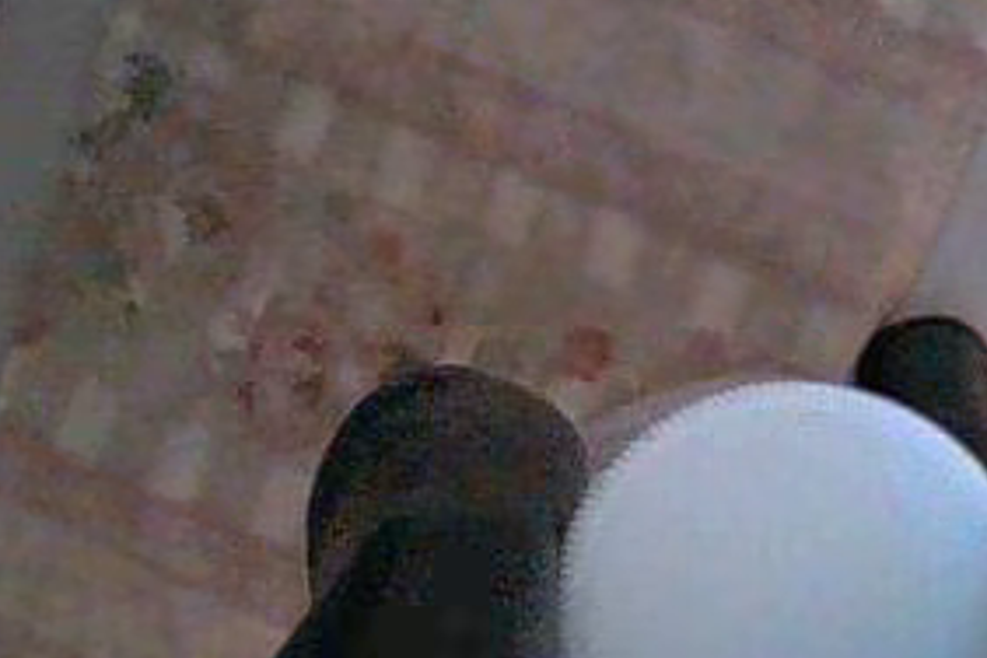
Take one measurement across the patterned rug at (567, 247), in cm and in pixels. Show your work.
Physical span ≈ 37.6 cm
Edges: (100, 62), (848, 359)
Span in pixels = √((848 - 100)² + (359 - 62)²) = 805 px
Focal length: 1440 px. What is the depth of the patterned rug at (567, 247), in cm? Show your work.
Distance from the camera = focal length × physical span / span in pixels = 1440 × 37.6 / 805 = 67.3 cm
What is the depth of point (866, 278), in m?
0.650
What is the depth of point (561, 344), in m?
0.669
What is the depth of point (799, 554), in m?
0.080
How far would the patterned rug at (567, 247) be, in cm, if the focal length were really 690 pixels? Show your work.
Distance from the camera = focal length × physical span / span in pixels = 690 × 37.6 / 805 = 32.2 cm
